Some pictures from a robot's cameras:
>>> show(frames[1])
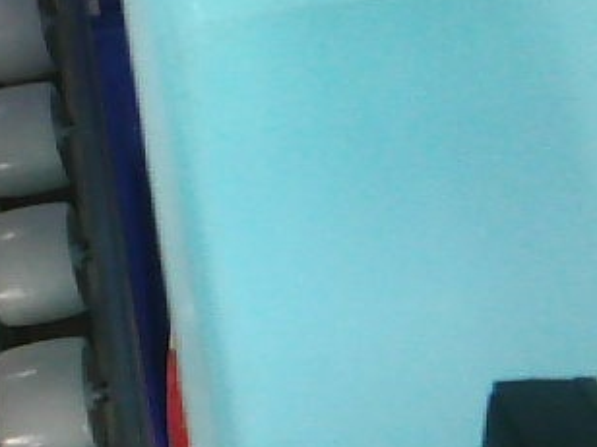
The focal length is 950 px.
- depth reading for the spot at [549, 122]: 259 millimetres.
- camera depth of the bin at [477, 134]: 256 millimetres.
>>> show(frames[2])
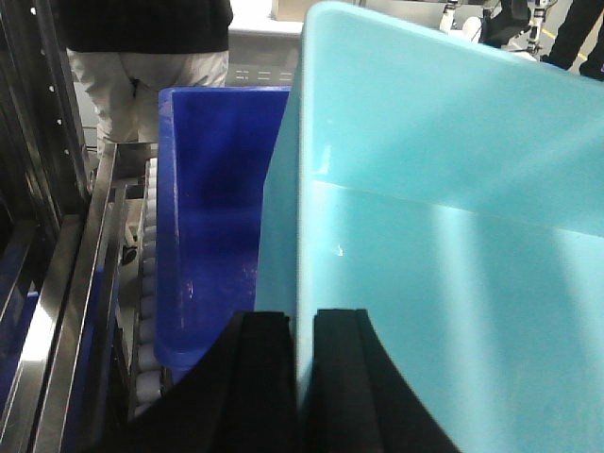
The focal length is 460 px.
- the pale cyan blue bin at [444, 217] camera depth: 279 millimetres.
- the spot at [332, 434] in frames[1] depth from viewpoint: 239 millimetres.
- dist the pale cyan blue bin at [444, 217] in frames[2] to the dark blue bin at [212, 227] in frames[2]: 437 millimetres.
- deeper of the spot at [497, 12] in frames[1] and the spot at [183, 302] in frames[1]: The spot at [497, 12] in frames[1].
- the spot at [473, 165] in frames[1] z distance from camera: 254 millimetres.
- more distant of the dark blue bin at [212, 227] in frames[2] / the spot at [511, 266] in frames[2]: The dark blue bin at [212, 227] in frames[2].
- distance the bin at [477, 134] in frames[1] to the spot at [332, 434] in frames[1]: 86 millimetres.
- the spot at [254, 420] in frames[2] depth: 77 millimetres.
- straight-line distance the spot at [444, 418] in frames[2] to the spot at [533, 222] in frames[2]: 135 millimetres.
